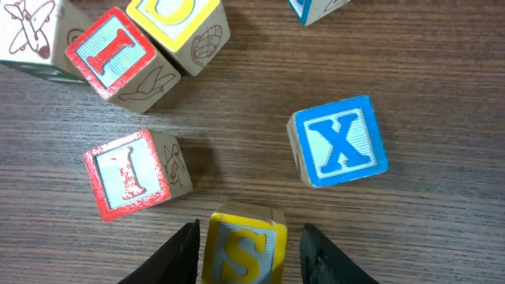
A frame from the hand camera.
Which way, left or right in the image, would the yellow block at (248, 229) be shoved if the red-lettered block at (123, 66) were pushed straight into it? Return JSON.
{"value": "right"}
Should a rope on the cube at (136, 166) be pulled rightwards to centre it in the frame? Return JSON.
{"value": "yes"}
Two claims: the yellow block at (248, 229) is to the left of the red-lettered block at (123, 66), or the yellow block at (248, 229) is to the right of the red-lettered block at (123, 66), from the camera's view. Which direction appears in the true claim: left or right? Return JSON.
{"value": "right"}
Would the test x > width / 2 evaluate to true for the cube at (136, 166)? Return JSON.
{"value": "no"}
